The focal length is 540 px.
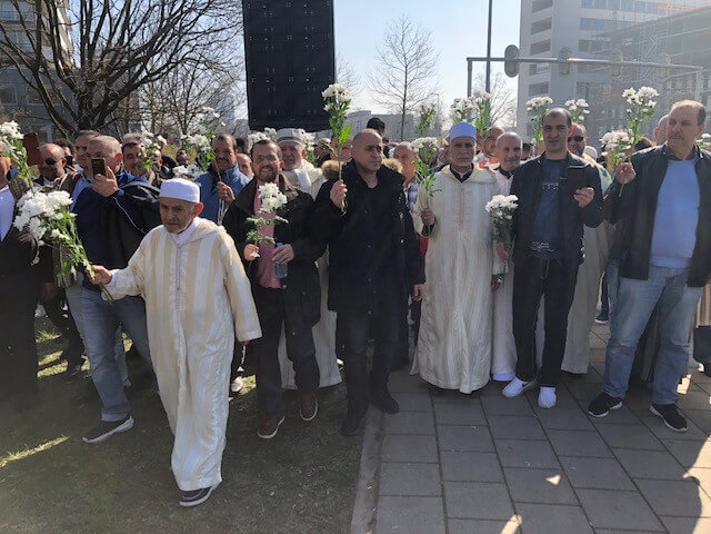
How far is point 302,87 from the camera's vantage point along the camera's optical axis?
259 inches

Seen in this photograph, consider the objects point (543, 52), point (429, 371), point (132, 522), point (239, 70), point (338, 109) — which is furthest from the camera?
point (543, 52)

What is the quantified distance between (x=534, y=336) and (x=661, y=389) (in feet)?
3.52

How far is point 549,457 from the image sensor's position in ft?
12.9

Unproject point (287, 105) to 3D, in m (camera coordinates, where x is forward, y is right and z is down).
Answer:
(6.56, -0.83, -1.96)

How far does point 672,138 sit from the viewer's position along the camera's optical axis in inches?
162

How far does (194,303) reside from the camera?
11.3ft

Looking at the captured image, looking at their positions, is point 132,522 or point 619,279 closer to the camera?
point 132,522

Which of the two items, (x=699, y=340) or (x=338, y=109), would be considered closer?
(x=338, y=109)

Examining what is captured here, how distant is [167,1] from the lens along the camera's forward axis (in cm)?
1387

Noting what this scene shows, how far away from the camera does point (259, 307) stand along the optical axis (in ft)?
13.9

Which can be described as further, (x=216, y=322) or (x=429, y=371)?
(x=429, y=371)

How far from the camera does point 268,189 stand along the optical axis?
138 inches

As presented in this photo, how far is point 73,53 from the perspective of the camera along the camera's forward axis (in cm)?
1529

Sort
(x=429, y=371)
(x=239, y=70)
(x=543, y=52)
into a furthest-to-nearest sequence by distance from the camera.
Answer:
(x=543, y=52) → (x=239, y=70) → (x=429, y=371)

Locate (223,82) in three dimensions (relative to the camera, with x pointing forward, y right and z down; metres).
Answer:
(19.50, -4.74, -6.62)

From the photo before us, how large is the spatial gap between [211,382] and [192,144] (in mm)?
2943

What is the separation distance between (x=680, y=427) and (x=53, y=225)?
4752mm

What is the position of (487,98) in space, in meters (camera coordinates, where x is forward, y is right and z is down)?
(5.35, 1.30, -1.66)

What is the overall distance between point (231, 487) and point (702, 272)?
3.82m

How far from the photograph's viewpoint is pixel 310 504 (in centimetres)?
349

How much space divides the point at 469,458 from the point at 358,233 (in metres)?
1.85

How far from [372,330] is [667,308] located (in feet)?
7.80
